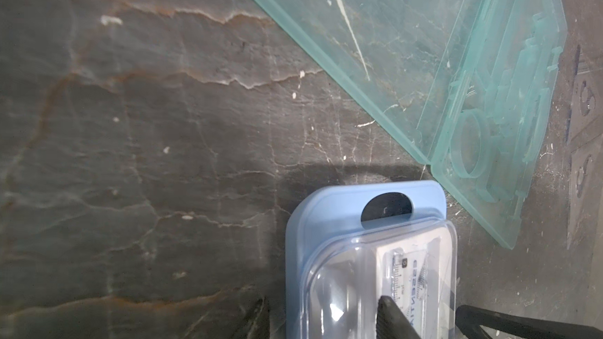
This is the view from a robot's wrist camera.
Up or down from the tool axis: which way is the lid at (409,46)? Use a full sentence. To aim directly at the lid at (409,46), the end effector must shift, in its own frame, up.
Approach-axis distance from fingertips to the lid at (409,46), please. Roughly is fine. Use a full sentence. Along the gripper's pointing direction, the lid at (409,46) lies ahead of the fingertips by 9cm.
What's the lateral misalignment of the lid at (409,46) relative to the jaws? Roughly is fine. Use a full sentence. The left/right gap between the gripper fingers and the lid at (409,46) measures 5cm right.
